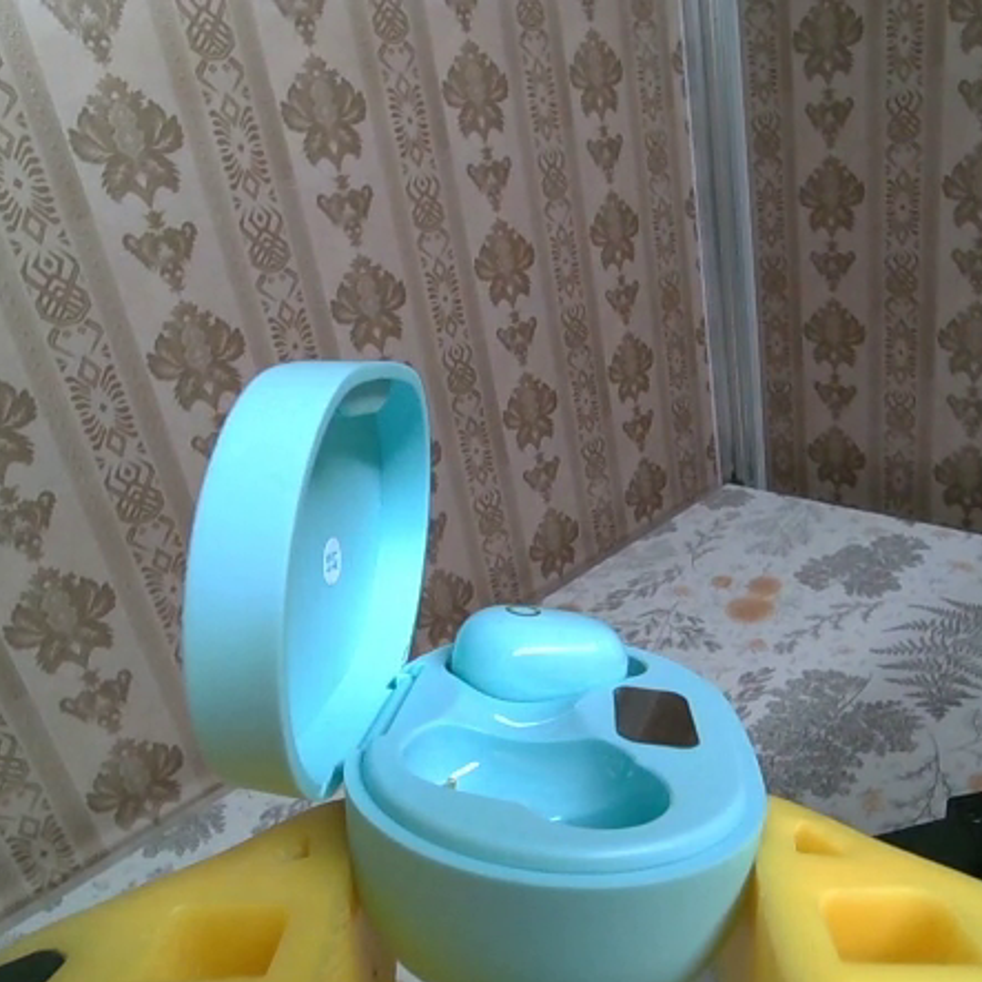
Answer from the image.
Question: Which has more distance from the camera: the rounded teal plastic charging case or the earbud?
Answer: The earbud.

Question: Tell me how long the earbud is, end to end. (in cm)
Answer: 2.0 cm.

